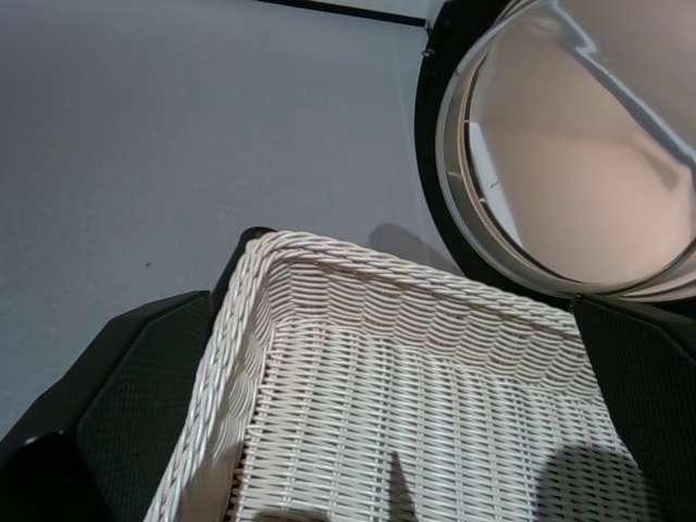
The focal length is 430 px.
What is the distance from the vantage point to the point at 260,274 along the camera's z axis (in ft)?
0.800

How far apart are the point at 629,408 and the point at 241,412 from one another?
0.649 feet

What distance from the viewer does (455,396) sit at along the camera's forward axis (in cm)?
29.5

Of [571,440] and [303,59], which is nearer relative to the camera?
[571,440]

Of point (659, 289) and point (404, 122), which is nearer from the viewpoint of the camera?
point (659, 289)

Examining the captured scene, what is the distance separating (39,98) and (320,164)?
2.274 ft

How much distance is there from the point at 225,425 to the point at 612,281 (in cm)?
30.8

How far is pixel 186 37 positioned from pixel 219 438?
143.9 centimetres

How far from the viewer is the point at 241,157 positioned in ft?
3.171

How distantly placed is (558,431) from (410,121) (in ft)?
3.359

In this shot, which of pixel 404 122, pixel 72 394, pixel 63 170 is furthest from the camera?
pixel 404 122

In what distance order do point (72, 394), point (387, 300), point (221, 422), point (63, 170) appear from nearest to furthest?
point (72, 394), point (221, 422), point (387, 300), point (63, 170)

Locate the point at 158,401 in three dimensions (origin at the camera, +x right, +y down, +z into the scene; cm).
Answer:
(-3.6, 2.6, 7.9)

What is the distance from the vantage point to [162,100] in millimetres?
1072

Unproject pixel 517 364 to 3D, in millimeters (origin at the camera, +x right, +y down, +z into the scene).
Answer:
(124, 74, 314)

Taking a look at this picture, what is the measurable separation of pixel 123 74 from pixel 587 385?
127.4 centimetres

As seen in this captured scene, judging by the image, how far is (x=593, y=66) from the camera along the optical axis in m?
0.336

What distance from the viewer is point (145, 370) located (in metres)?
0.076

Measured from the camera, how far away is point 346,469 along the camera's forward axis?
24.9 centimetres

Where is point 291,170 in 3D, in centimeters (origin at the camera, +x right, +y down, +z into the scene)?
(-12.7, -21.4, 96.2)

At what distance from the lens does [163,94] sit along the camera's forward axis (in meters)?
1.091

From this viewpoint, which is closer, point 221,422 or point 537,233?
point 221,422

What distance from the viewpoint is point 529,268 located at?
388 millimetres
